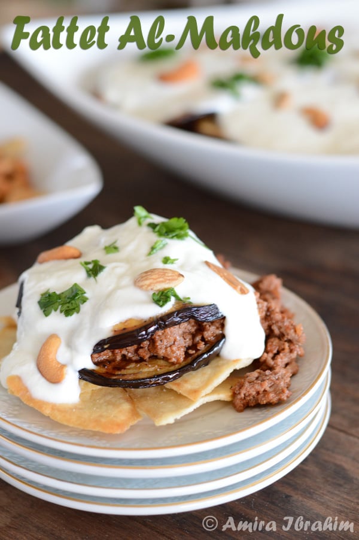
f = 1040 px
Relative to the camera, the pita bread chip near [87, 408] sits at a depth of 18.5 inches.
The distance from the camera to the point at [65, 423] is 18.1 inches.
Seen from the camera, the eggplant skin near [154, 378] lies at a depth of 18.4 inches.
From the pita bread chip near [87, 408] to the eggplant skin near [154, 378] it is 1.3 inches.
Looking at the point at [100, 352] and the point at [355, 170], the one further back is the point at [355, 170].
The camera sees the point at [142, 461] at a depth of 17.7 inches.
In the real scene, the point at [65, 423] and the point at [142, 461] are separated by 1.5 inches, point to point.
